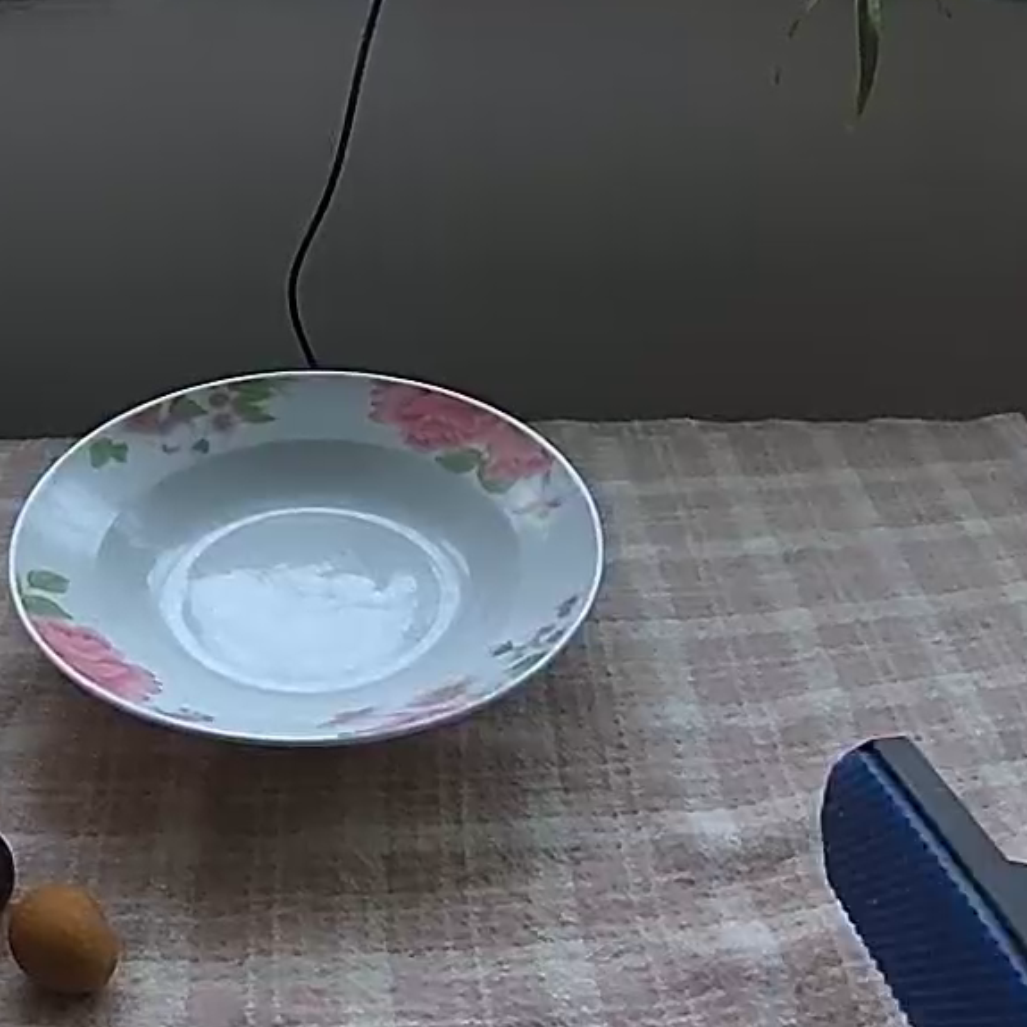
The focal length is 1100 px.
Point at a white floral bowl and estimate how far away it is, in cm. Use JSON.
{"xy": [286, 559], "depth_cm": 36.1}
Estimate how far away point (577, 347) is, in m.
0.567
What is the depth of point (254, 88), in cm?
49.4
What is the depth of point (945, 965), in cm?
7.5
